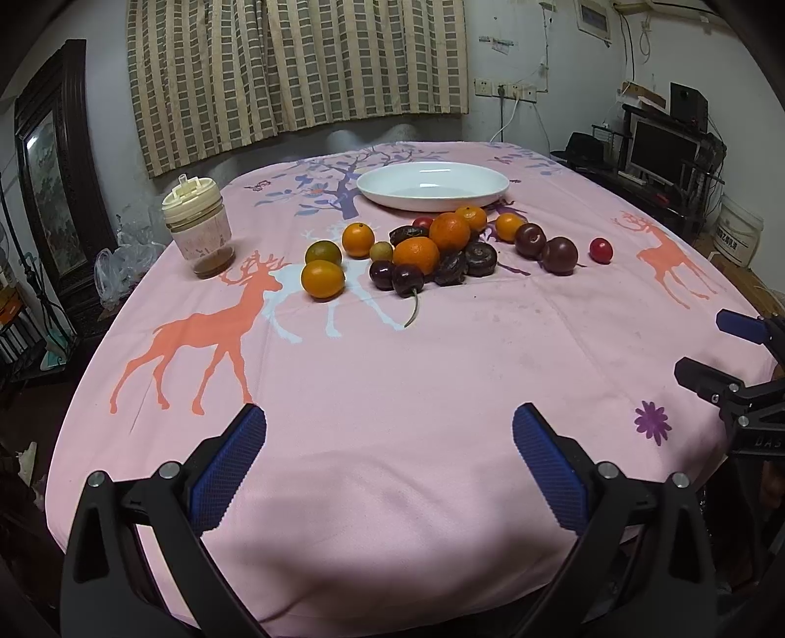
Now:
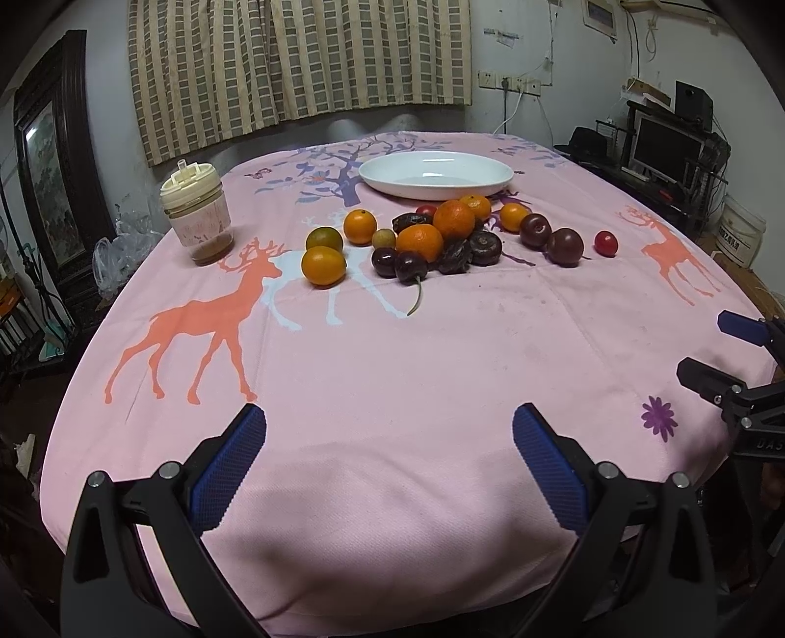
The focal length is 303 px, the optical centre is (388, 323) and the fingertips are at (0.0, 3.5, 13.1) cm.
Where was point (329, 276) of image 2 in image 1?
[328, 289]
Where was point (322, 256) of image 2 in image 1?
[321, 270]
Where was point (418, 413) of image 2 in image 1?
[415, 421]
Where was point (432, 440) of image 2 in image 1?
[429, 447]
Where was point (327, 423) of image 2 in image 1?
[326, 432]
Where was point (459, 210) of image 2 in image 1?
[454, 222]
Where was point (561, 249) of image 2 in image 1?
[555, 257]
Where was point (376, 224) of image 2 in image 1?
[373, 237]
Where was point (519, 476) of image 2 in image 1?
[513, 483]
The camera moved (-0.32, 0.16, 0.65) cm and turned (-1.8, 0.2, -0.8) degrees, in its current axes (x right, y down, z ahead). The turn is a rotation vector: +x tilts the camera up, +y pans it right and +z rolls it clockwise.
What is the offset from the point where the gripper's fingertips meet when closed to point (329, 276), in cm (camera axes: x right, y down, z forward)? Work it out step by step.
Match in image 1: (328, 289)
Lens distortion: small
Without the rotation = (328, 289) rotated by (1.8, -0.2, 0.8) degrees = (327, 278)
Disparity in x = 327 - 329 = -2 px, too small to triangulate
Depth by eye ≈ 26.5 cm
Right of the camera ≈ -5.3 cm
Down from the camera ≈ -4.2 cm
Offset = (right, down, depth) - fingertips = (-5.3, -4.2, 26.5) - (0.0, 3.5, 13.1) = (-5.3, -7.7, 13.4) cm
Between the fingers? no
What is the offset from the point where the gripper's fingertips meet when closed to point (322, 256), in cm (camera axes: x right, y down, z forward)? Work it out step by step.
Match in image 1: (321, 270)
Lens distortion: small
Without the rotation = (321, 270) rotated by (1.8, -0.2, 0.8) degrees = (320, 259)
Disparity in y = 259 - 256 = 3 px, too small to triangulate
Depth by eye ≈ 26.1 cm
Right of the camera ≈ -5.9 cm
Down from the camera ≈ -5.9 cm
Offset = (right, down, depth) - fingertips = (-5.9, -5.9, 26.1) - (0.0, 3.5, 13.1) = (-5.9, -9.4, 13.0) cm
Between the fingers? no
